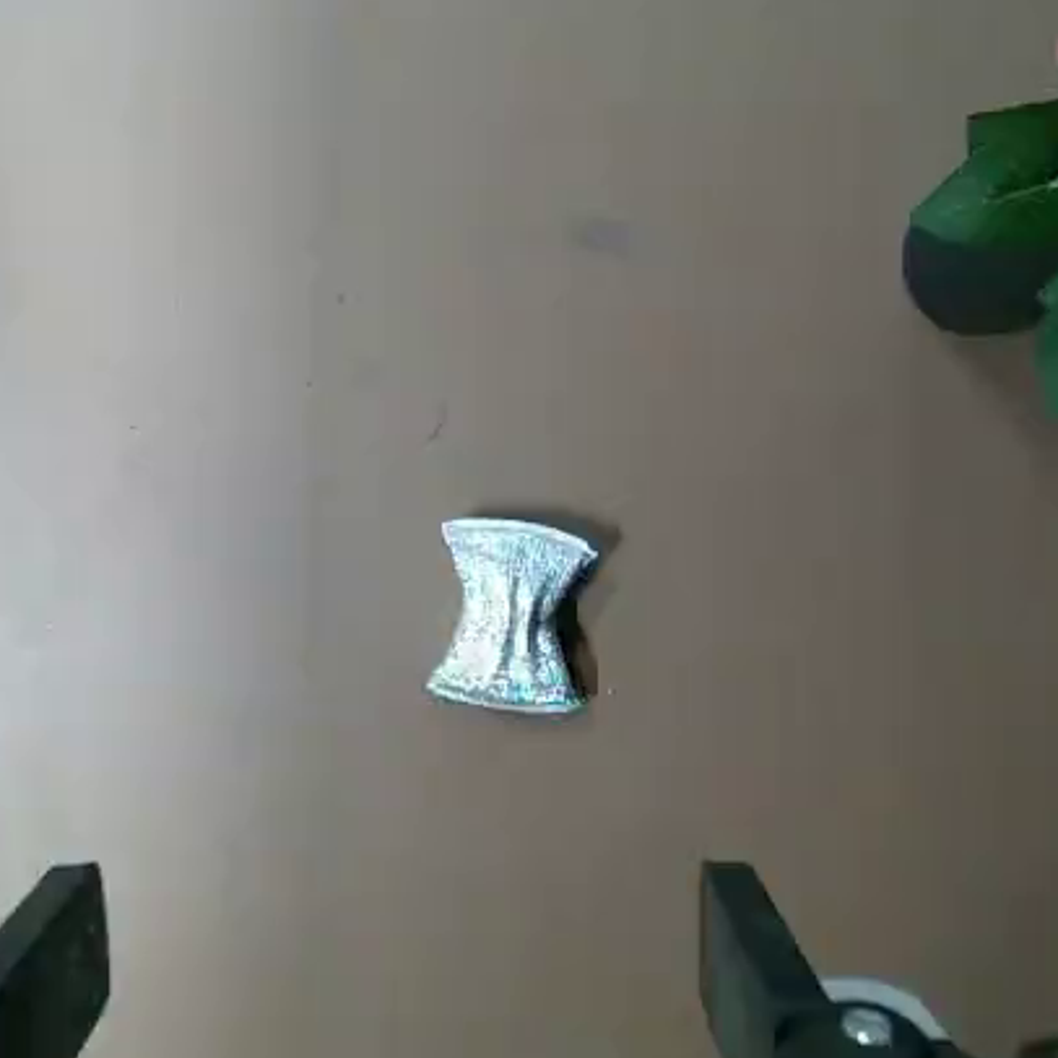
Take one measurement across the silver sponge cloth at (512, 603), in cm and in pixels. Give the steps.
Real span ≈ 11.8 cm
Opposite edges: (503, 707), (521, 521)
Span in pixels = sqrt((521 - 503)^2 + (707 - 521)^2) = 187 px
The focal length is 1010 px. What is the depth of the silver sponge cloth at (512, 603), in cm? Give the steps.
Depth = focal length * real span / span in pixels = 1010 * 11.8 / 187 = 63.7 cm
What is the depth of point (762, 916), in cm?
11.9
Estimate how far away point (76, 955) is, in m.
0.129
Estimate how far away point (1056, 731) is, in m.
0.622
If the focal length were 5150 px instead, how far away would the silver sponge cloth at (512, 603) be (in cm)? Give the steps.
Depth = focal length * real span / span in pixels = 5150 * 11.8 / 187 = 325.0 cm
